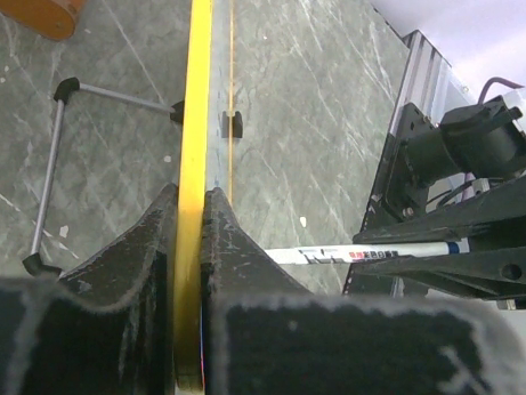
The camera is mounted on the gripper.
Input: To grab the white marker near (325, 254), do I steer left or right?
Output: From what I can see, right.
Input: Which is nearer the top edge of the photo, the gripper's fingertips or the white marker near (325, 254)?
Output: The gripper's fingertips are closer to the top edge than the white marker near (325, 254).
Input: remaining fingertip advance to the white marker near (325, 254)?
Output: 0.046 metres along the approach axis.
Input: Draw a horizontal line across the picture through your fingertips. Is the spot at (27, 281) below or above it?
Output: In the picture, the spot at (27, 281) is below the fingertips.
